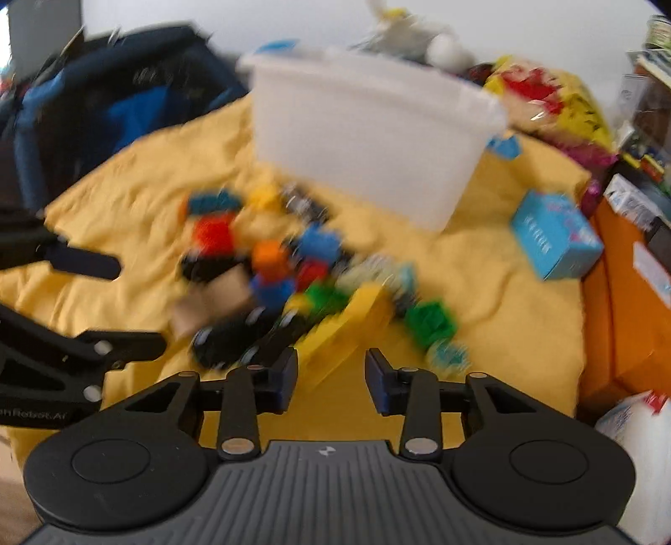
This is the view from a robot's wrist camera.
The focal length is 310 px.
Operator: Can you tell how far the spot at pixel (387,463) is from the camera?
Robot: 2.0 in
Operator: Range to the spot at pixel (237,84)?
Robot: 28.2 in
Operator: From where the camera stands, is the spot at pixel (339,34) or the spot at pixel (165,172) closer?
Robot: The spot at pixel (165,172)
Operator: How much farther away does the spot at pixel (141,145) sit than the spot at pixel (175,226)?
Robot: 2.9 in
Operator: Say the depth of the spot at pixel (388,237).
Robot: 11.9 in
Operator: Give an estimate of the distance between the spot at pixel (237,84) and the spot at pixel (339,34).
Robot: 12.4 in
